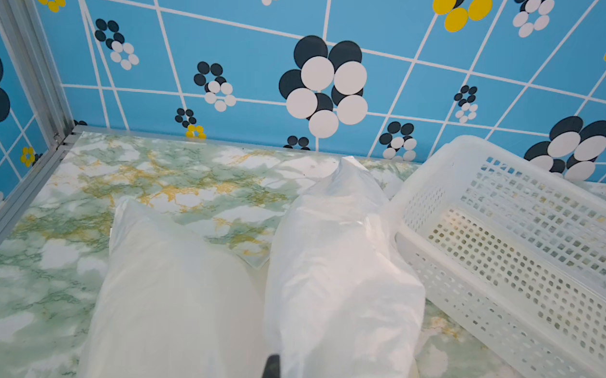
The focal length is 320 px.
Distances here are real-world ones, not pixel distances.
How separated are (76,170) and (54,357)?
10.49 inches

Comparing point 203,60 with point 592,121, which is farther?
point 592,121

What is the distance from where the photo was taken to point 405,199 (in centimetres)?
39.7

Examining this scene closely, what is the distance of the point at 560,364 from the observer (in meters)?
0.32

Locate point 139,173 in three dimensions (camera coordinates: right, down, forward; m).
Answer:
(-0.255, -0.023, 0.488)

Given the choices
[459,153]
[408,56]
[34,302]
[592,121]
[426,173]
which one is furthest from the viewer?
[592,121]

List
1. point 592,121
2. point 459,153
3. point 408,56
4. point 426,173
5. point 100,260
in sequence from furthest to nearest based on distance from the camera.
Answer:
point 592,121 > point 408,56 > point 459,153 > point 426,173 > point 100,260

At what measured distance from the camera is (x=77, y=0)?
1.463 feet

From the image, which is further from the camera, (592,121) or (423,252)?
(592,121)

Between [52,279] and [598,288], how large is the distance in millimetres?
699

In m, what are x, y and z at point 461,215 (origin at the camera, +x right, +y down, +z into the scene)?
(0.254, 0.039, 0.543)

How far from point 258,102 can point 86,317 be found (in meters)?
0.39

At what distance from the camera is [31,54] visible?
45.7 cm

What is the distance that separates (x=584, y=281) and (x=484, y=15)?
38.5cm

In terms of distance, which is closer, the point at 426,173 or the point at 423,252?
the point at 423,252

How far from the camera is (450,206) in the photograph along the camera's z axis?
1.810 feet

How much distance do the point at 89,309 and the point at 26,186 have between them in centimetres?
28.4

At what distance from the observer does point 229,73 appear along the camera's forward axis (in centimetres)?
53.4

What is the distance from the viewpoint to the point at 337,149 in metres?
0.64

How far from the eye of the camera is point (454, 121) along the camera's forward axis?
62.0cm

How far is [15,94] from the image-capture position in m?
0.47

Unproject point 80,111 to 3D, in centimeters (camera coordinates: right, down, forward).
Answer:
(-40.1, -13.1, 55.5)
